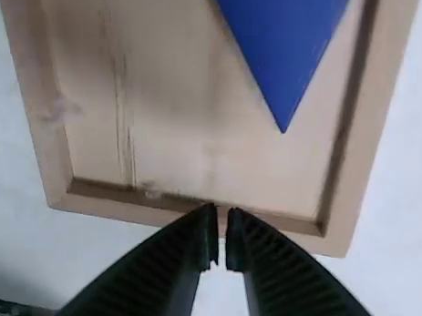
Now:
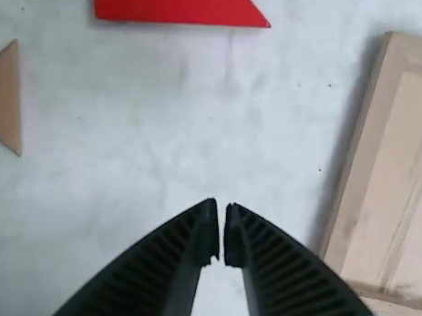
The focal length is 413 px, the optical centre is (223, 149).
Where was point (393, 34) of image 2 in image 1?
out of view
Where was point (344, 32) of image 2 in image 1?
out of view
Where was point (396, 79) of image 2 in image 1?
out of view
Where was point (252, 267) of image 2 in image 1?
on the gripper
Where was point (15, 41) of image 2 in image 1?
out of view
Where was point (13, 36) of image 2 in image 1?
out of view
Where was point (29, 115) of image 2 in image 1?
out of view
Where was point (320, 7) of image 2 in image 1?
out of view
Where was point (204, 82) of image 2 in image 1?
out of view
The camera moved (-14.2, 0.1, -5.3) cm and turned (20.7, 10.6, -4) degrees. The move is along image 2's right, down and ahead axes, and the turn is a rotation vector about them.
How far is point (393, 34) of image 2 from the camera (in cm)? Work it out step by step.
In image 1: out of view, so can't triangulate
Depth ≈ 16.9 cm
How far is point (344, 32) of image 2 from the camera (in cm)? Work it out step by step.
In image 1: out of view, so can't triangulate
Depth ≈ 17.8 cm
